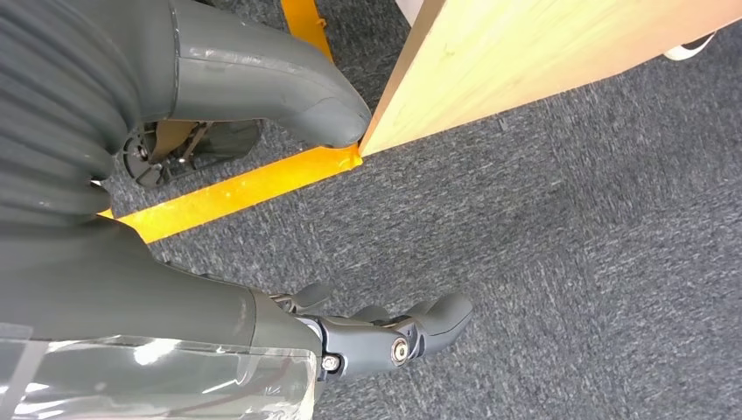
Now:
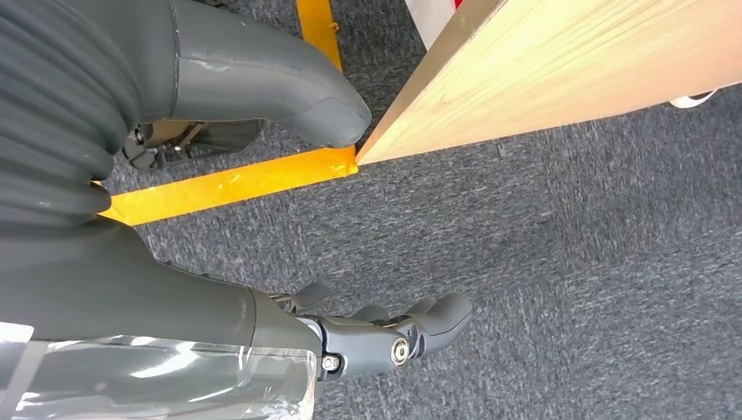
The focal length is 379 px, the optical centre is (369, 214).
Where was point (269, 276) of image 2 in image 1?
[286, 279]
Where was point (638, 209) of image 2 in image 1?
[648, 167]
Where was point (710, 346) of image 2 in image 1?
[741, 297]
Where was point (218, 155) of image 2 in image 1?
[222, 163]
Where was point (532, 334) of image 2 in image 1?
[558, 306]
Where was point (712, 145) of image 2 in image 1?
[715, 93]
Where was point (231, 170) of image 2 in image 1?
[237, 177]
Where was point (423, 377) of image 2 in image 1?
[454, 362]
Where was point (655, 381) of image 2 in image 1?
[690, 339]
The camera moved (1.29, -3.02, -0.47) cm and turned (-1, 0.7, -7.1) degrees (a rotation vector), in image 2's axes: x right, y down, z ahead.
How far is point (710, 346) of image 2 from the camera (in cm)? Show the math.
Same point in image 1: (741, 297)
Lens distortion: small
With the camera's turn undone = (741, 297) rotated by (1, -0.7, 7.1) degrees = (718, 333)
Disparity in y = 333 - 346 = -13 px
Pixels from centre = 333 - 214 = 119 px
Depth = (focal length × move down - pixels from centre × move ahead) / disparity = (379 × (-3.02) - 119 × (-0.47)) / (-13) = (-1144.58 - (-55.93)) / (-13) = -1088.65 / (-13) = 83.7 cm
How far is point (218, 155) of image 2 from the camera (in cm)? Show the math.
Same point in image 1: (222, 163)
Lens distortion: small
With the camera's turn undone = (222, 163) rotated by (1, -0.7, 7.1) degrees = (224, 138)
Disparity in y = 138 - 155 = -17 px
Pixels from centre = 138 - 214 = -76 px
Depth = (focal length × move down - pixels from centre × move ahead) / disparity = (379 × (-3.02) - (-76) × (-0.47)) / (-17) = (-1144.58 - 35.72) / (-17) = -1180.3 / (-17) = 69.4 cm
